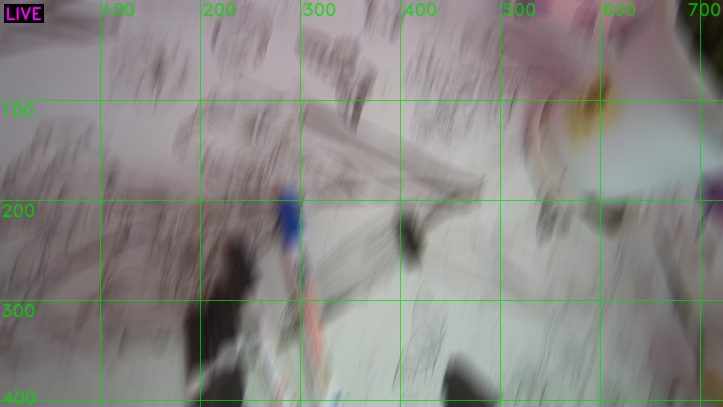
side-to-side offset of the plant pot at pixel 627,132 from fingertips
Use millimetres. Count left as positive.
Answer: -265
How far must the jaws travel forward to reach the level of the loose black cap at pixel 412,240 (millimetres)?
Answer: 146
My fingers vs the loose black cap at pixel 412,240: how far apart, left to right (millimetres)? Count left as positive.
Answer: -59
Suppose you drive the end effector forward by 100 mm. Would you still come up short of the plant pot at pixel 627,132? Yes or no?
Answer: Yes
